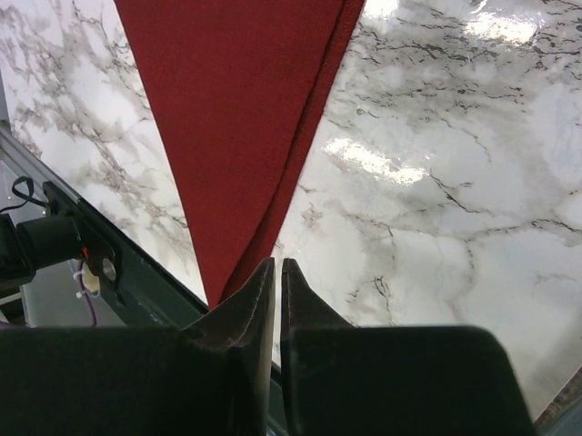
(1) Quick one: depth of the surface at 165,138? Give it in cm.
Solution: Its depth is about 30.2cm.
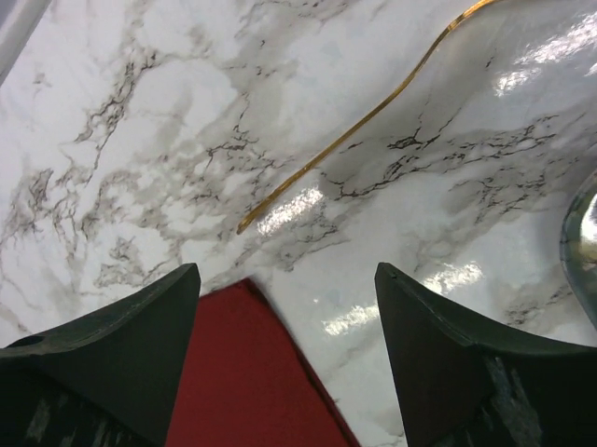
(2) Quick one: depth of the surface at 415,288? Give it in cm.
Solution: Its depth is about 11.4cm.
